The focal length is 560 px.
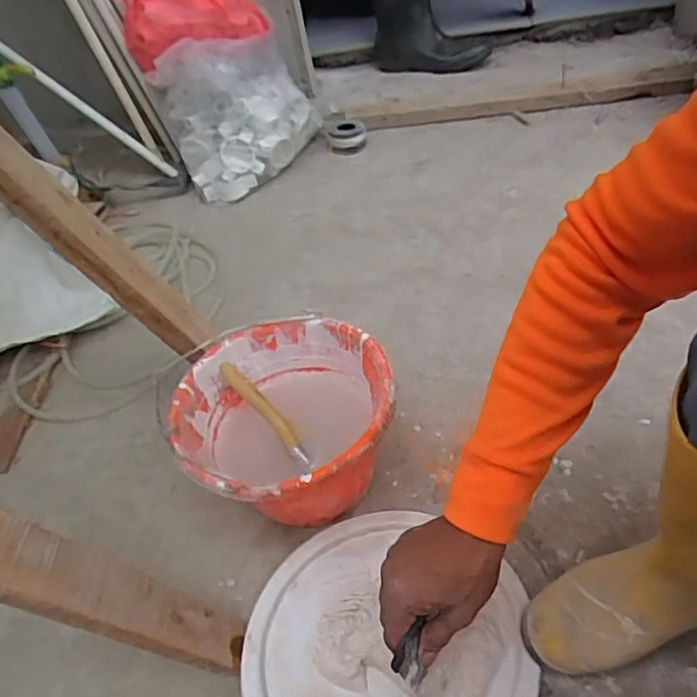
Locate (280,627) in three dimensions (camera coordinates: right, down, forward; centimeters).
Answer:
(-6.9, 29.3, 55.7)

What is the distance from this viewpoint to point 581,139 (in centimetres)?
123.5

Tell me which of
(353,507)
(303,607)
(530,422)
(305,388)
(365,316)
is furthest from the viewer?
(365,316)

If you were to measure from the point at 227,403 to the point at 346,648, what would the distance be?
1.053 feet

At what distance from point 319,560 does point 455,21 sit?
1504mm

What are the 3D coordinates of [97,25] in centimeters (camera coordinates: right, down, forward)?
(-44.7, -57.7, 118.9)

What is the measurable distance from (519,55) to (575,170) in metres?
0.494

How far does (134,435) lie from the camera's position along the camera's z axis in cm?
81.7

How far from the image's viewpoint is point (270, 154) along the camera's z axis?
1.242m

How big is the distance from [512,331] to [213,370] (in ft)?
1.273

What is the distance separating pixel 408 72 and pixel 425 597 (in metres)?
1.395

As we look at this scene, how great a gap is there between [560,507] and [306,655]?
335 millimetres

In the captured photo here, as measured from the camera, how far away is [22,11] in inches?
46.40

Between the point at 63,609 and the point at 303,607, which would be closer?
the point at 63,609

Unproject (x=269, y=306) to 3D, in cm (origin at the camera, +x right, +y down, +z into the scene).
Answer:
(-12.6, -6.2, 98.5)

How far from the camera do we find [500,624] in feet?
1.683

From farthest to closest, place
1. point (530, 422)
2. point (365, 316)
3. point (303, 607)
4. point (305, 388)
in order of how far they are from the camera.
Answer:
point (365, 316) → point (305, 388) → point (303, 607) → point (530, 422)

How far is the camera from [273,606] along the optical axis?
1.886 ft

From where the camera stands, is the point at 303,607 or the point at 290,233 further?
the point at 290,233

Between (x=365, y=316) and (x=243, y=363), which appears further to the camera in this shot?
(x=365, y=316)

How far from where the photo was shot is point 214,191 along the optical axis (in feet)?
4.043

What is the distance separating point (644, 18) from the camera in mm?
1491

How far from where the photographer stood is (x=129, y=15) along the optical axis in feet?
3.844
